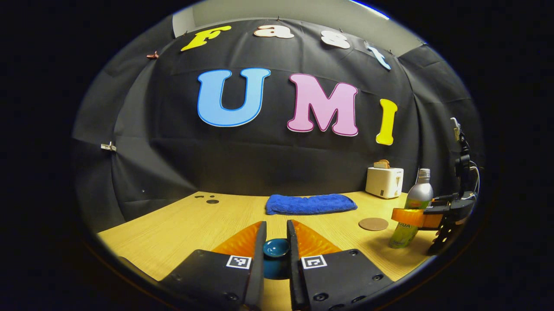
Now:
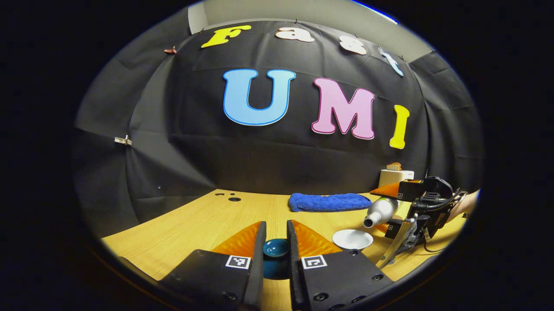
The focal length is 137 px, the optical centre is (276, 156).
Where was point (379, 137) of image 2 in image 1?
[364, 133]
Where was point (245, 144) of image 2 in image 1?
[219, 146]
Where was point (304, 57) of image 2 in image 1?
[282, 53]
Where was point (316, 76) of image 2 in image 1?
[292, 72]
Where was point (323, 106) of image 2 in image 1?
[300, 102]
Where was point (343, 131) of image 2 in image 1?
[323, 128]
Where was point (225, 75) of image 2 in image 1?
[200, 77]
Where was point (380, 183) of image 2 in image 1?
[367, 182]
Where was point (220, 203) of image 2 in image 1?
[199, 206]
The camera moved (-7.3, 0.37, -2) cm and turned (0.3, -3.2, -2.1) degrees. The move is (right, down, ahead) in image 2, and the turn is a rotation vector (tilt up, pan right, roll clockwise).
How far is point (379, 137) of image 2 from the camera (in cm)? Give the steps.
Same point in image 1: (364, 133)
Lens distortion: too large to triangulate
Depth ≈ 58.5 cm
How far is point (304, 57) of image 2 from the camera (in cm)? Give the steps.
Same point in image 1: (282, 53)
Lens distortion: too large to triangulate
Depth ≈ 52.5 cm
